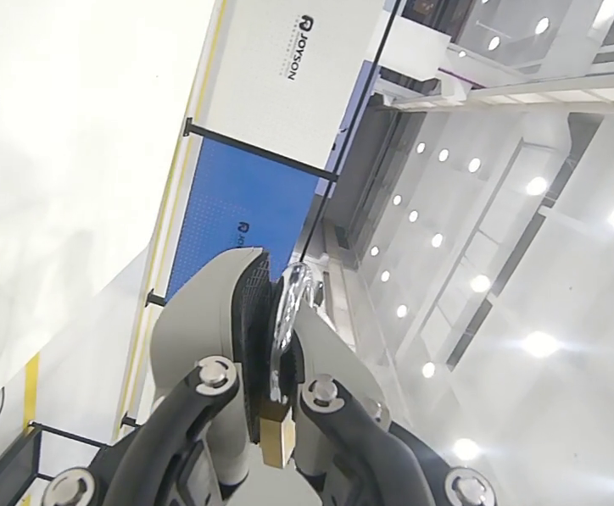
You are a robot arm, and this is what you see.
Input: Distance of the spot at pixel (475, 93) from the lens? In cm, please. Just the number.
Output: 1093.9
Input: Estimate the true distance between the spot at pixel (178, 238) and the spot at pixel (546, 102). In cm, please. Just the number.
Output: 987.6
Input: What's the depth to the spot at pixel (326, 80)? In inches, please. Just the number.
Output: 116.9
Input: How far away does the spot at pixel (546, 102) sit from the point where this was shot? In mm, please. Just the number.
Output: 9889
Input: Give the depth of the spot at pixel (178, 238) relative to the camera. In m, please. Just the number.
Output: 3.420
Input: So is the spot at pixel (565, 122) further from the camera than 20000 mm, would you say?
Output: no
